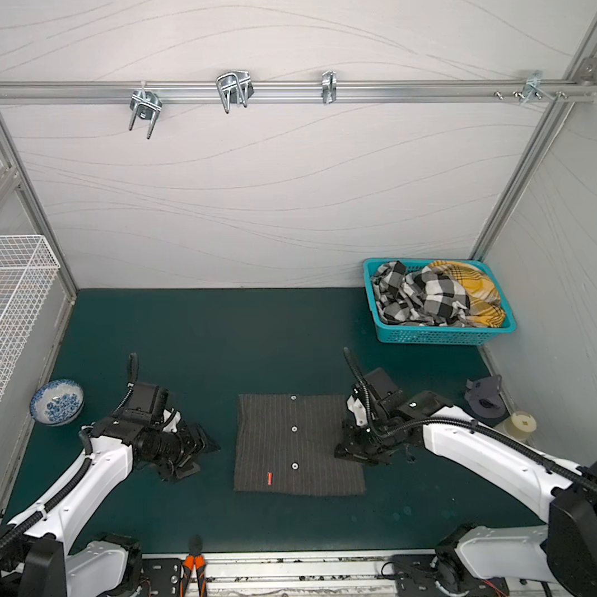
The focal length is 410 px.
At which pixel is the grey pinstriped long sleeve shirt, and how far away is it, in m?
(278, 452), 0.881 m
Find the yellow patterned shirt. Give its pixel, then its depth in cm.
(483, 297), 108.3 cm
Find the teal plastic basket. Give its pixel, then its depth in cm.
(387, 334), 107.2 cm
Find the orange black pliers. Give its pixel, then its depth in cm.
(195, 559), 76.6 cm
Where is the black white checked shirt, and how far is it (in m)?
(428, 295), 1.051 m
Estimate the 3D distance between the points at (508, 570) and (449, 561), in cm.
10.9
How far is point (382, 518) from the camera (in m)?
0.826
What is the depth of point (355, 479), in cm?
83.7
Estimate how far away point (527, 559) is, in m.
0.528
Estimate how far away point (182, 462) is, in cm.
74.3
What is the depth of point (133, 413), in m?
0.684
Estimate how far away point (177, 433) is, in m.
0.774
